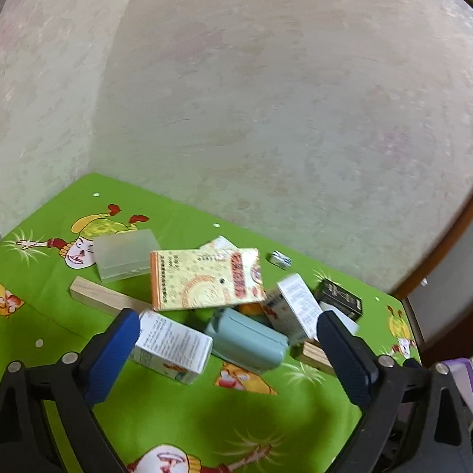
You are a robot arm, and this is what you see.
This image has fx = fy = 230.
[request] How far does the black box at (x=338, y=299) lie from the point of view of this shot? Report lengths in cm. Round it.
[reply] about 31 cm
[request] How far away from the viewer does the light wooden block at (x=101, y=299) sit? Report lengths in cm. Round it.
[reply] about 20 cm
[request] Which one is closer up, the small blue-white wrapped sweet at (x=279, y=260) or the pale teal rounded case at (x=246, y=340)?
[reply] the pale teal rounded case
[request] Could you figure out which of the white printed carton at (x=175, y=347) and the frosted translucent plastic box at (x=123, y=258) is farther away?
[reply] the frosted translucent plastic box
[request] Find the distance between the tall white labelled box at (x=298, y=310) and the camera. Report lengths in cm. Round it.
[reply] about 21 cm
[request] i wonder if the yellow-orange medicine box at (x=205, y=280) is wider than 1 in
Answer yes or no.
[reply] yes
